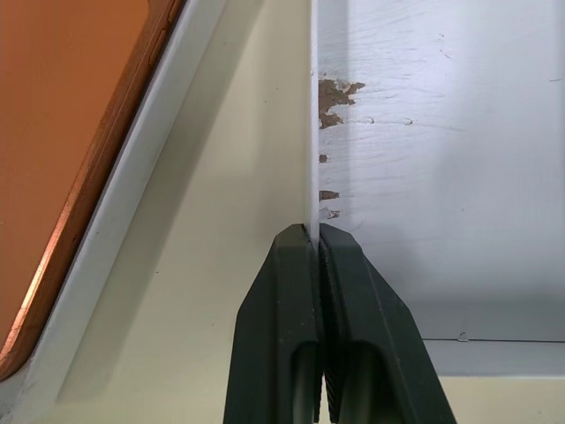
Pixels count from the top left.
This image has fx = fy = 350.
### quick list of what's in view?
Gripper jaws, chipped white panel, orange-brown panel, cream surface

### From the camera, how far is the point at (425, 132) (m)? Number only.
0.109

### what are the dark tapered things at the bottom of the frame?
The gripper's jaws

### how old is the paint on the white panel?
Can't tell from a photo

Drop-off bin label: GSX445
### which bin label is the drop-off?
The drop-off bin label is GSX445.

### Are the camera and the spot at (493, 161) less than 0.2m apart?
Yes

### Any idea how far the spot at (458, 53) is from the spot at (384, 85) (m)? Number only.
0.027

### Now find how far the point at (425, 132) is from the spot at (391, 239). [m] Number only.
0.035

